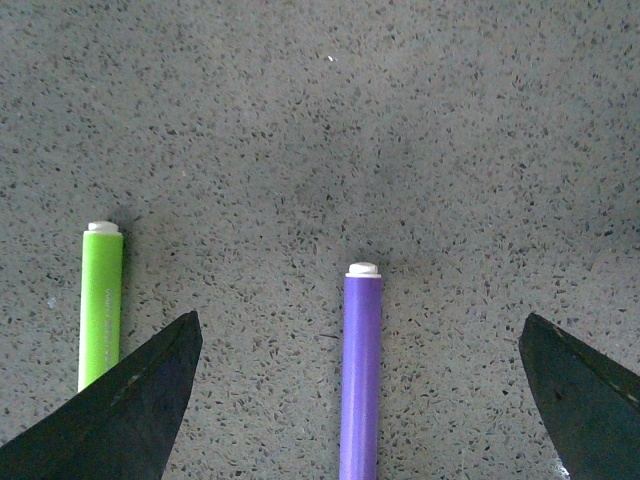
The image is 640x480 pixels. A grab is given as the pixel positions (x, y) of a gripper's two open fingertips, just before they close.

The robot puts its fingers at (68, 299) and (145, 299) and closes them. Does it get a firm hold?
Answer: Yes

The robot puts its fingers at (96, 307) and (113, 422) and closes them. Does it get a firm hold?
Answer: No

